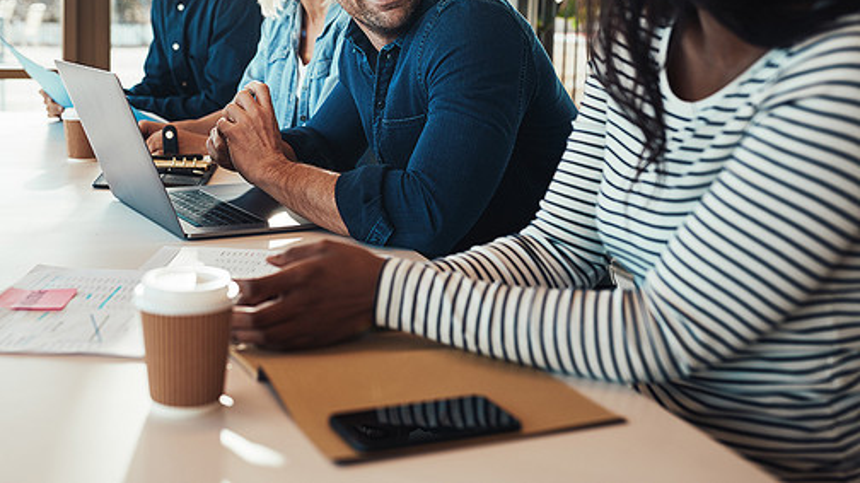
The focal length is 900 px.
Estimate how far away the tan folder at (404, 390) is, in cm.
76.8
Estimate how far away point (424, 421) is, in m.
0.688
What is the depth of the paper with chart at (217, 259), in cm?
114.9
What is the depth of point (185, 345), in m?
0.704
